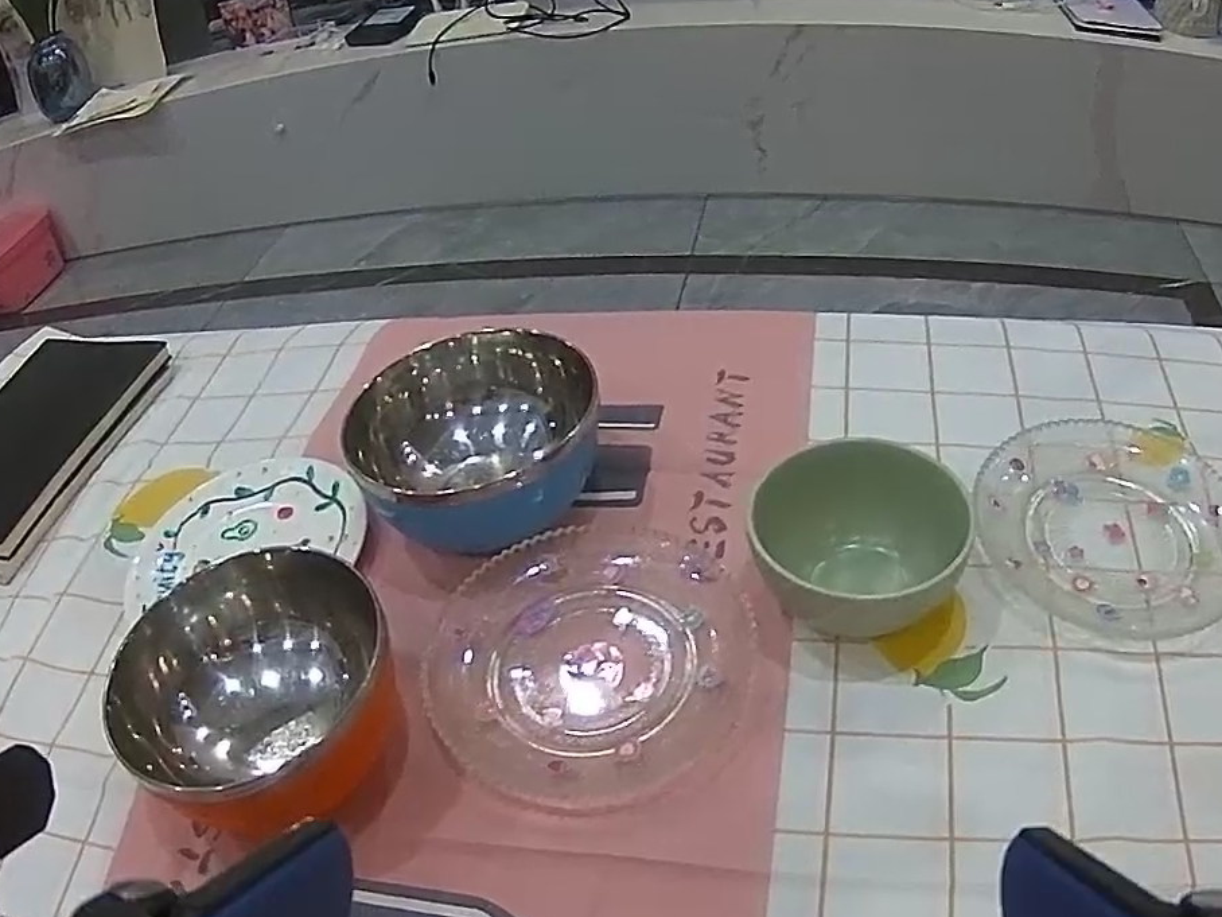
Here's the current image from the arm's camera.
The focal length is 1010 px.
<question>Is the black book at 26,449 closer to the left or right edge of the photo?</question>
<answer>Left.</answer>
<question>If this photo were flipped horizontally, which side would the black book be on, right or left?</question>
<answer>Right.</answer>
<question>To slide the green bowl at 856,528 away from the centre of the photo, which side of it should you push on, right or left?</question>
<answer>Left.</answer>
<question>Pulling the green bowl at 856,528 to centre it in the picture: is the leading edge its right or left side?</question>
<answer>Left.</answer>
